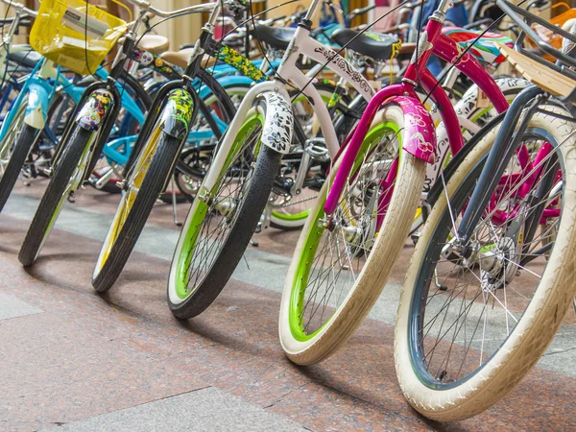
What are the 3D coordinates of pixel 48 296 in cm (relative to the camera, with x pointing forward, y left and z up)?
(310, 94, -32)

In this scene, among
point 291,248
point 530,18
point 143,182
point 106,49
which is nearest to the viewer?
point 530,18

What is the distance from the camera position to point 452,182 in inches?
84.9

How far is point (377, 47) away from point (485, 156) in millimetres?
1869

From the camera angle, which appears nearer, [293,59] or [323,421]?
[323,421]

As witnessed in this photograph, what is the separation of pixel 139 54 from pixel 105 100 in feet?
2.94

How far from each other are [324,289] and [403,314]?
62 centimetres

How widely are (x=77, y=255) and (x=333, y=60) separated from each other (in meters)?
1.62

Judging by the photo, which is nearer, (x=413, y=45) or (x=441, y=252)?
(x=441, y=252)

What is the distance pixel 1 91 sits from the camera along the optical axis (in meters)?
5.37

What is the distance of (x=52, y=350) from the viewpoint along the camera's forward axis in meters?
2.43

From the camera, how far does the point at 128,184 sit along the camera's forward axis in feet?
10.8

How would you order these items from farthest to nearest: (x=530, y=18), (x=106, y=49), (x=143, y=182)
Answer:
1. (x=106, y=49)
2. (x=143, y=182)
3. (x=530, y=18)

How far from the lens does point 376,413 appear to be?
2053 millimetres

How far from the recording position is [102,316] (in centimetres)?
285

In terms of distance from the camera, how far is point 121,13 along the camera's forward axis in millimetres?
5070

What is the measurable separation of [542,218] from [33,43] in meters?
2.45

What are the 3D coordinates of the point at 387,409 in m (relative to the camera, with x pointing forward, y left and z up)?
(2.08, -0.26, -0.51)

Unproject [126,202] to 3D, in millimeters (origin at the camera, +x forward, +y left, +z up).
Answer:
(3266, 670, 58)

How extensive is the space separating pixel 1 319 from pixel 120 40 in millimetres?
1583

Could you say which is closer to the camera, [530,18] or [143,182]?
[530,18]

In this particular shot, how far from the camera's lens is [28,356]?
7.76ft

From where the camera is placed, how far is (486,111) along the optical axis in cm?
345
